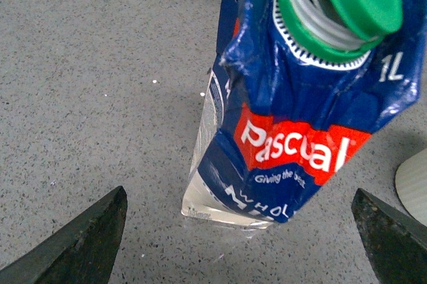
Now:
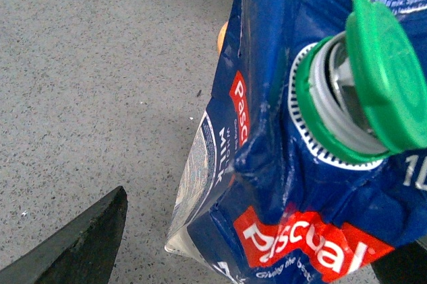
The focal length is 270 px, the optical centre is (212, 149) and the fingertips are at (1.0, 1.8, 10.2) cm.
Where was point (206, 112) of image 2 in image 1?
[212, 72]
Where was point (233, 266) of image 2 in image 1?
[236, 184]
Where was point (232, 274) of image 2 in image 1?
[237, 194]
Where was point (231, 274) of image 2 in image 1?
[236, 196]
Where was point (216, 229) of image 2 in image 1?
[221, 152]
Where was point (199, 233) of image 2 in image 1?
[207, 167]
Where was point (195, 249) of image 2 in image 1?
[205, 188]
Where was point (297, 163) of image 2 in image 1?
[283, 66]
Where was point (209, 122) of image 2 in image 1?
[216, 80]
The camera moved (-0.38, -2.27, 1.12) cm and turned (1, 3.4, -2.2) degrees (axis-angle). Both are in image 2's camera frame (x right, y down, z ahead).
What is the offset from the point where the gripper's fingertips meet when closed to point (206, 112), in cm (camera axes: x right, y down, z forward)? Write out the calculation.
Match in image 1: (212, 72)
Lens distortion: small
With the camera's turn undone = (212, 72) rotated by (-1, -3.4, 2.2) degrees = (199, 77)
Parallax in y = 77 − 112 = -35 px
Pixels from centre = 77 − 149 = -72 px
Depth = (focal length × move down − pixels from centre × move ahead) ÷ parallax = (270 × (-2.27) − (-72) × 1.12) ÷ (-35) = (-612.9 − (-80.64)) ÷ (-35) = -532.26 ÷ (-35) = 15.2 cm
Right of the camera = (x − centre x) × depth ÷ focal length = (206 − 212) × 15.2 ÷ 270 = -0.3 cm
Down from the camera = (y − centre y) × depth ÷ focal length = (112 − 149) × 15.2 ÷ 270 = -2.1 cm
From the fingertips = (right, down, depth) − fingertips = (-0.3, -2.1, 15.2) − (1.0, 1.8, 10.2) = (-1.3, -3.9, 5.0) cm
Is that point where the fingertips would close? no
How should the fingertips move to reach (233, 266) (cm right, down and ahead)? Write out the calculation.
Match in image 1: (236, 184)
Lens distortion: small
With the camera's turn undone = (236, 184) rotated by (-1, -3.4, 2.2) degrees = (219, 189)
Parallax in y = 189 − 266 = -77 px
Pixels from centre = 189 − 149 = 40 px
Depth = (focal length × move down − pixels from centre × move ahead) ÷ parallax = (270 × (-2.27) − 40 × 1.12) ÷ (-77) = (-612.9 − 44.8) ÷ (-77) = -657.7 ÷ (-77) = 8.5 cm
Right of the camera = (x − centre x) × depth ÷ focal length = (233 − 212) × 8.5 ÷ 270 = 0.7 cm
Down from the camera = (y − centre y) × depth ÷ focal length = (266 − 149) × 8.5 ÷ 270 = 3.7 cm
From the fingertips = (right, down, depth) − fingertips = (0.7, 3.7, 8.5) − (1.0, 1.8, 10.2) = (-0.3, 1.9, -1.7) cm
Is that point where the fingertips would close? yes
